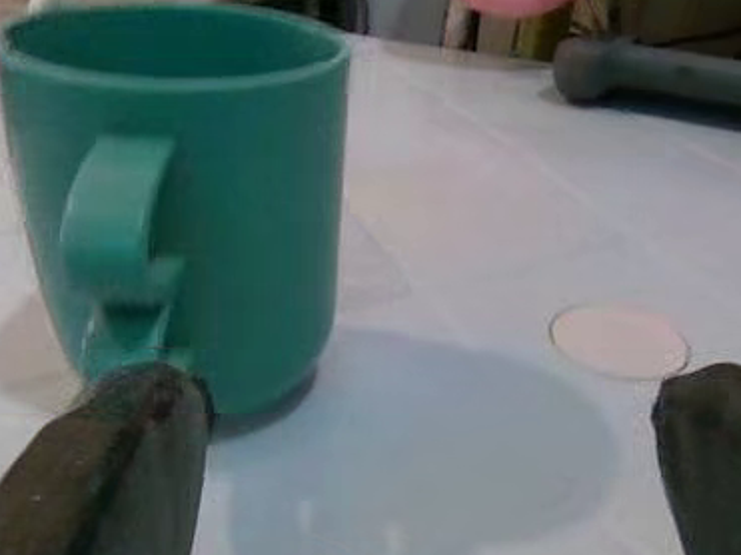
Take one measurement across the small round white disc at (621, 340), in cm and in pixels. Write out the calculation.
Real size ≈ 4.9 cm
Endpoints: (547, 332), (688, 349)
Size in the image = √((688 - 547)² + (349 - 332)²) = 142 px
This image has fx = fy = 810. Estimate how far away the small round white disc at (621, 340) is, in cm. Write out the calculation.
Depth = focal length · real size / size in the image = 810 · 4.9 / 142 = 28.0 cm
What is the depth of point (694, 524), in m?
0.09
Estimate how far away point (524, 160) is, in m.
0.42
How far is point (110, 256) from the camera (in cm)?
14.4
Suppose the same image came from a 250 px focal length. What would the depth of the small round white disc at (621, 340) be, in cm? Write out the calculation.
Depth = focal length · real size / size in the image = 250 · 4.9 / 142 = 8.6 cm
